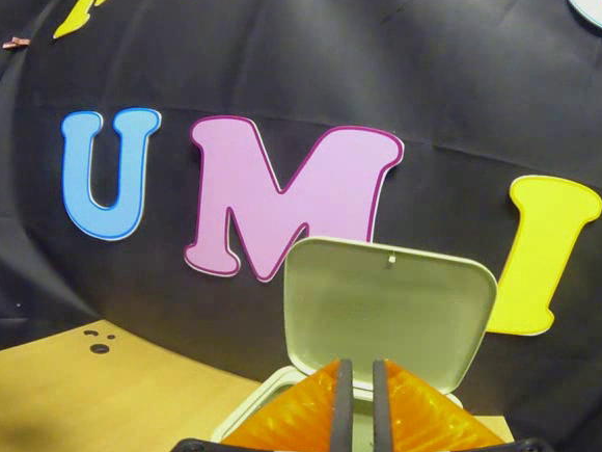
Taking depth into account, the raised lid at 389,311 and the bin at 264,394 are 16 cm apart.
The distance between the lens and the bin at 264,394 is 29 cm.
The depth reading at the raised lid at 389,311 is 29 cm.
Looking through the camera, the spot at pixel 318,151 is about 48 cm away.
